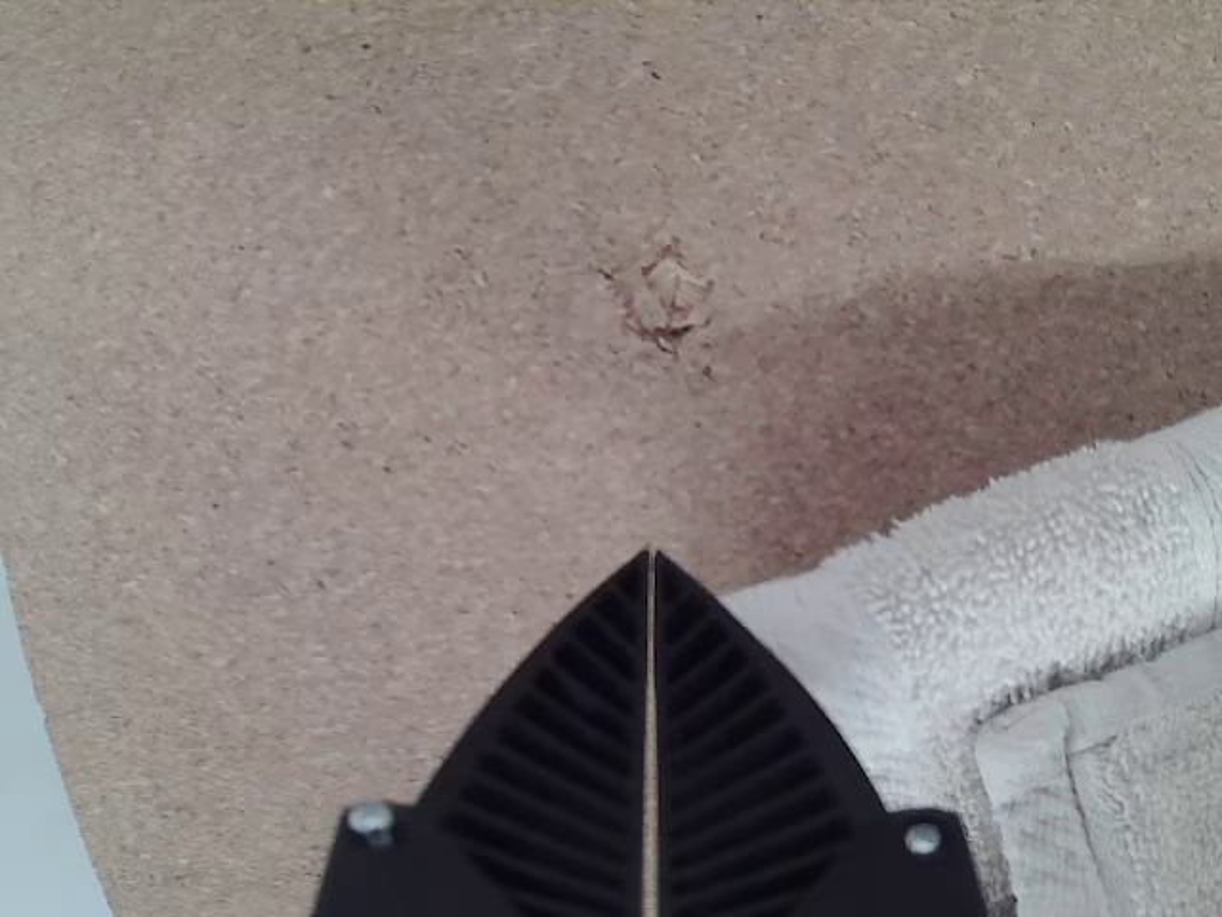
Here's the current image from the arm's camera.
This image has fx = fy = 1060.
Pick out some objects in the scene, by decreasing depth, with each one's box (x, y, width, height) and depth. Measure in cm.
- white towel: [976, 632, 246, 285], 13.1 cm
- white towel: [729, 411, 493, 500], 12.6 cm

